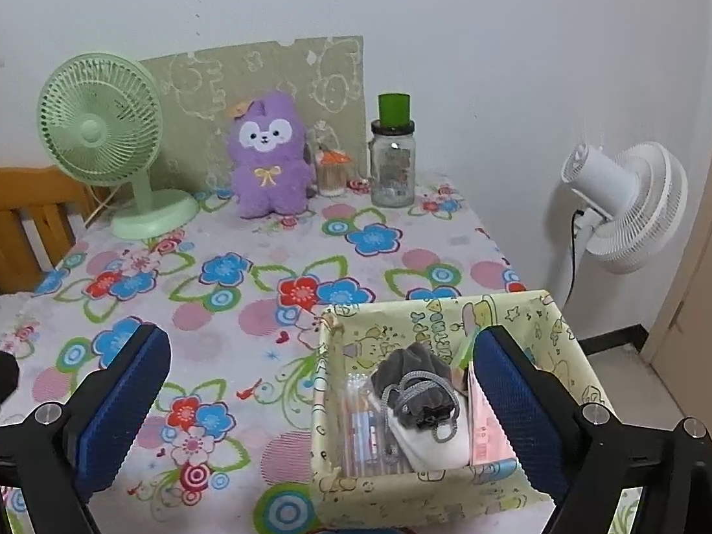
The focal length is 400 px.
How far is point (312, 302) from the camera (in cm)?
47.0
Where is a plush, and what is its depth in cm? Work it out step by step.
Location: (267, 155)
Opposite edges: (230, 157), (304, 151)
Size in the image = sqrt((304 - 230)**2 + (157 - 151)**2) = 74 px
Real size ~ 12.8 cm
Distance from the camera = focal length * real size / size in the image = 400 * 12.8 / 74 = 69.2 cm
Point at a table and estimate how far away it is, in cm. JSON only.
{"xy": [221, 294], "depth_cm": 49.5}
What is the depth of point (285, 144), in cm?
66.4
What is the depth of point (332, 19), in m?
0.658
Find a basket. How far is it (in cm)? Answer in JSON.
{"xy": [454, 492], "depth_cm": 18.0}
